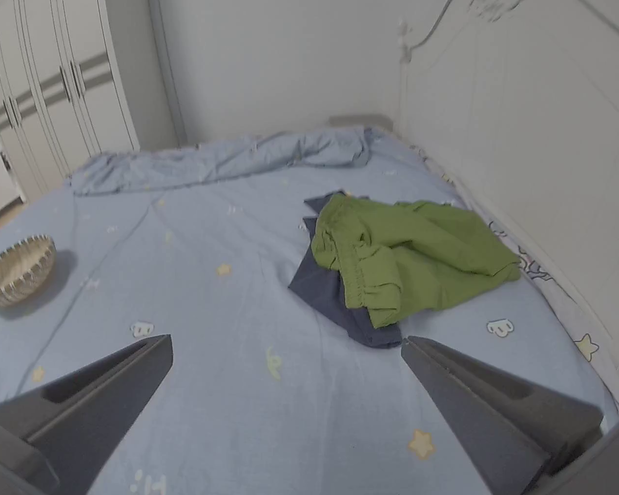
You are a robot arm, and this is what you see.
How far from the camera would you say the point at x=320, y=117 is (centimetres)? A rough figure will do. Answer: About 166 centimetres
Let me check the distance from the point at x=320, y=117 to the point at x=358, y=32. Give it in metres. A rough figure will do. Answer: About 0.64 metres
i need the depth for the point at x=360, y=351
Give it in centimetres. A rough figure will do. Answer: About 36 centimetres
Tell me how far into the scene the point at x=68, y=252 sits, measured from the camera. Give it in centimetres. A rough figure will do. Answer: About 54 centimetres
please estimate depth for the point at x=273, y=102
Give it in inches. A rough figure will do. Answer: About 62 inches
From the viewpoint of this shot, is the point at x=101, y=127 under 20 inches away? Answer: Nope
